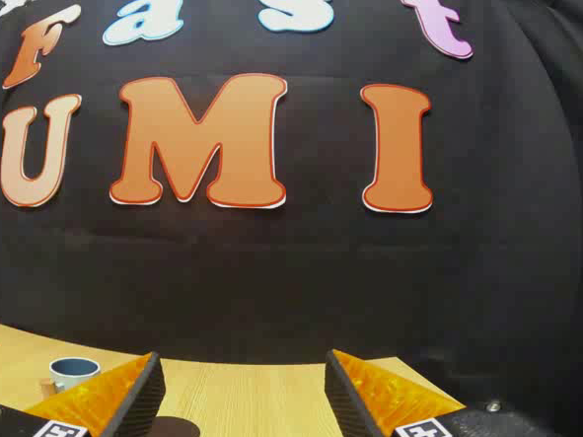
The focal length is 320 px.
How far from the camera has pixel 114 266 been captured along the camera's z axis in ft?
1.902

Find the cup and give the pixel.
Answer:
(72, 373)

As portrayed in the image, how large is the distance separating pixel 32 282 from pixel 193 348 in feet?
1.449

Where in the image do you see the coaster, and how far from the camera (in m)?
(172, 431), 0.319 m

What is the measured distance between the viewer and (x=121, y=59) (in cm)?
57.2

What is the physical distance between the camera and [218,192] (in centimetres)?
58.0

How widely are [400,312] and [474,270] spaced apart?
201 mm

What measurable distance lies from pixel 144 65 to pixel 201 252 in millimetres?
490

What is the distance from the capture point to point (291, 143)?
0.582 m

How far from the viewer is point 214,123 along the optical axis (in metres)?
0.574

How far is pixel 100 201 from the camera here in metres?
0.573

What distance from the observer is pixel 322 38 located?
0.588 meters

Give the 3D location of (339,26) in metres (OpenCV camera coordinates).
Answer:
(0.130, -0.491, 0.589)

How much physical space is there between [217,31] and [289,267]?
608 mm

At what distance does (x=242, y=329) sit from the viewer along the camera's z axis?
60.5cm

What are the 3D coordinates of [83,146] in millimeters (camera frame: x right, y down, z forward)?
(-449, -184, 567)
